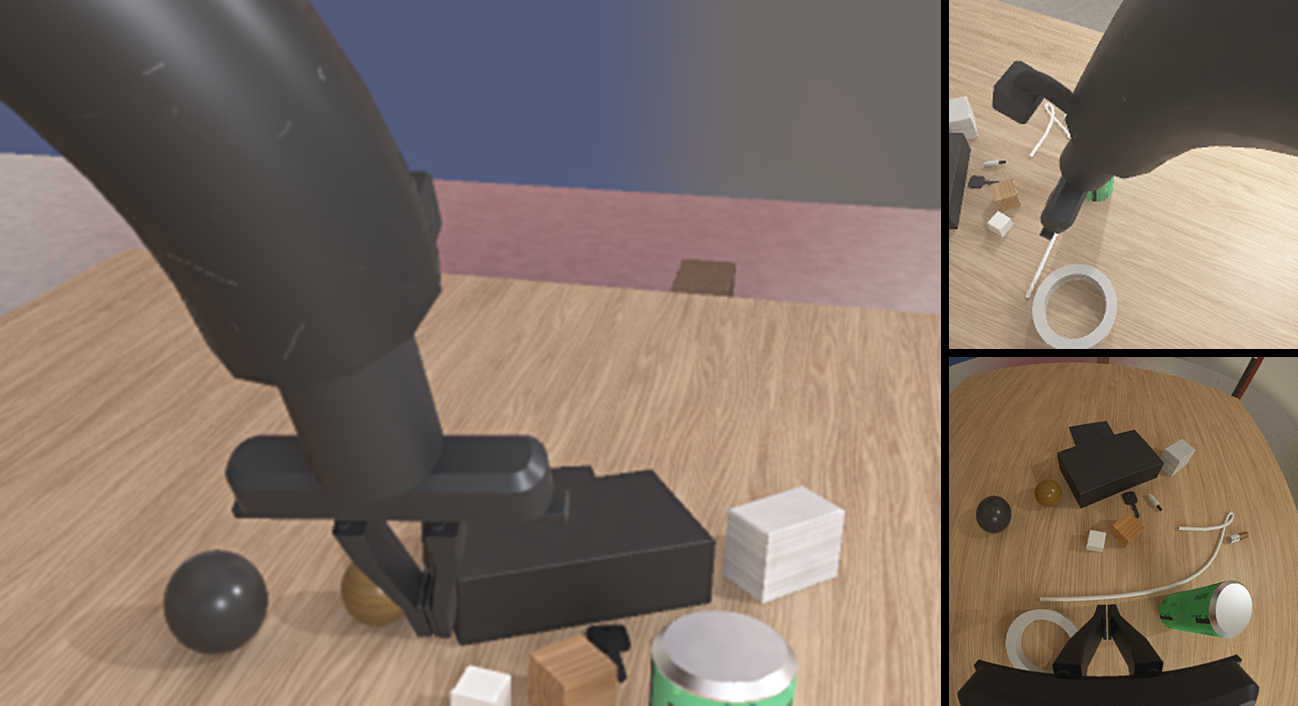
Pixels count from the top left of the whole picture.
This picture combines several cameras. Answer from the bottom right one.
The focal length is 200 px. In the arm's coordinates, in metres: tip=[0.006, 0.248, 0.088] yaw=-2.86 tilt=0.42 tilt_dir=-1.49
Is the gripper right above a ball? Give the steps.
Ball: pixel (1048, 492)
Spot straight below the gripper: (1098, 610)
Offset right in the image ≈ -0.074 m
Offset up in the image ≈ 0.158 m
Image right, in the arm's axes = (cos(yaw), sin(yaw)) = (cos(-2.86), sin(-2.86)) = (-0.961, -0.278)
Image up, in the arm's axes = (-sin(yaw), cos(yaw)) = (0.278, -0.961)
Move = offset right × image right + offset up × image up = -0.074 × (-0.961, -0.278) + 0.158 × (0.278, -0.961) = (0.115, -0.131) m
New position = tip + move = (0.006, 0.248) + (0.115, -0.131) = (0.121, 0.117) m
Distance to move = √(0.115² + (-0.131)²) = 0.174 m
Lined up (within 0.02 m)? 0.174 ≥ 0.02, so no
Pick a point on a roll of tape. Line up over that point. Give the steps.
Roll of tape: pixel (1018, 631)
Spot straight below the gripper: (1098, 610)
Offset right in the image ≈ -0.104 m
Offset up in the image ≈ -0.032 m
Image right, in the arm's axes = (cos(yaw), sin(yaw)) = (cos(-2.86), sin(-2.86)) = (-0.961, -0.278)
Image up, in the arm's axes = (-sin(yaw), cos(yaw)) = (0.278, -0.961)
Move = offset right × image right + offset up × image up = -0.104 × (-0.961, -0.278) + (-0.032) × (0.278, -0.961) = (0.091, 0.060) m
New position = tip + move = (0.006, 0.248) + (0.091, 0.060) = (0.097, 0.308) m
Distance to move = √(0.091² + 0.060²) = 0.109 m
Lined up already (within 0.02 m)? 0.109 ≥ 0.02, so no
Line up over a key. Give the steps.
Key: pixel (1131, 501)
Spot straight below the gripper: (1098, 610)
Offset right in the image ≈ 0.054 m
Offset up in the image ≈ 0.168 m
Image right, in the arm's axes = (cos(yaw), sin(yaw)) = (cos(-2.86), sin(-2.86)) = (-0.961, -0.278)
Image up, in the arm's axes = (-sin(yaw), cos(yaw)) = (0.278, -0.961)
Move = offset right × image right + offset up × image up = 0.054 × (-0.961, -0.278) + 0.168 × (0.278, -0.961) = (-0.005, -0.176) m
New position = tip + move = (0.006, 0.248) + (-0.005, -0.176) = (0.001, 0.072) m
Distance to move = √((-0.005)² + (-0.176)²) = 0.176 m
Lined up already (within 0.02 m)? 0.176 ≥ 0.02, so no
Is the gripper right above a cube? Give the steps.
Cube: pixel (1096, 541)
Spot straight below the gripper: (1098, 610)
Offset right in the image ≈ -0.004 m
Offset up in the image ≈ 0.092 m
Image right, in the arm's axes = (cos(yaw), sin(yaw)) = (cos(-2.86), sin(-2.86)) = (-0.961, -0.278)
Image up, in the arm's axes = (-sin(yaw), cos(yaw)) = (0.278, -0.961)
Move = offset right × image right + offset up × image up = -0.004 × (-0.961, -0.278) + 0.092 × (0.278, -0.961) = (0.029, -0.087) m
New position = tip + move = (0.006, 0.248) + (0.029, -0.087) = (0.035, 0.161) m
Distance to move = √(0.029² + (-0.087)²) = 0.092 m
Lined up (within 0.02 m)? 0.092 ≥ 0.02, so no
